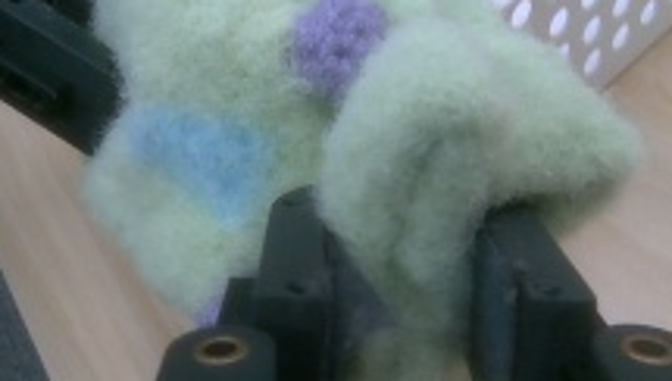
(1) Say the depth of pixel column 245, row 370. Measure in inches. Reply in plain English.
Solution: Pixel column 245, row 370 sits 2.5 inches from the camera.
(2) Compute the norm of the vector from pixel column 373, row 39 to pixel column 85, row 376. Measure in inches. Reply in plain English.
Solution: Taking depth into account, pixel column 373, row 39 and pixel column 85, row 376 are 9.0 inches apart.
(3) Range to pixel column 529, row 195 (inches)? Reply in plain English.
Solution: Looking through the camera, pixel column 529, row 195 is about 3.6 inches away.
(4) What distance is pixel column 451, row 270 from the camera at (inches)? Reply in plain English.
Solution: The distance from the camera to pixel column 451, row 270 comes out to 3.5 inches.
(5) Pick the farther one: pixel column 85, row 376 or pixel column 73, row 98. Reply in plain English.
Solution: Measured from the camera, the farther of pixel column 85, row 376 and pixel column 73, row 98 is pixel column 85, row 376.
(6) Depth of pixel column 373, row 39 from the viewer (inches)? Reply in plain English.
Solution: From where the picture was taken, pixel column 373, row 39 is about 3.6 inches away.
